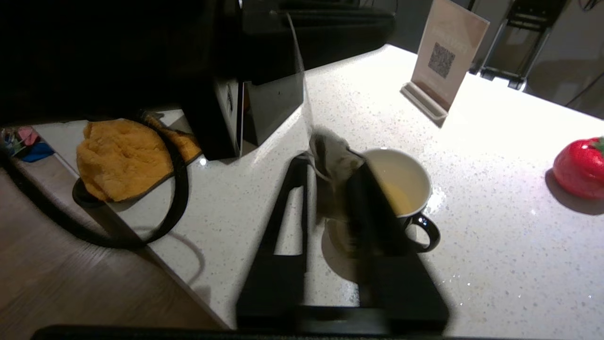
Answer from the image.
point 153,219 vs the greyish-green tea bag seen at 332,156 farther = point 153,219
range point 555,287 to the greyish-green tea bag seen at 332,156 = 14.9 inches
point 555,287 depth from viewpoint = 13.3 inches
